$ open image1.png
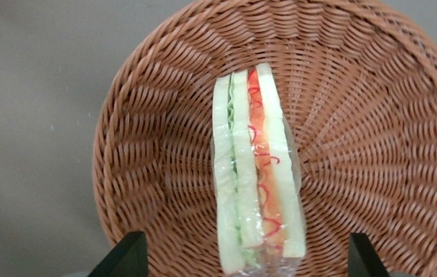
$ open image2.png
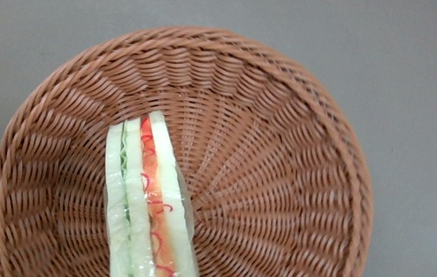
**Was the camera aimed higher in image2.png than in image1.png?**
yes

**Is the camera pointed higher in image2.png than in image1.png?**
yes

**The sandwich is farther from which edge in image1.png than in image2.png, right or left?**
left

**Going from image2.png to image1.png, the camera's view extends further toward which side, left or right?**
left

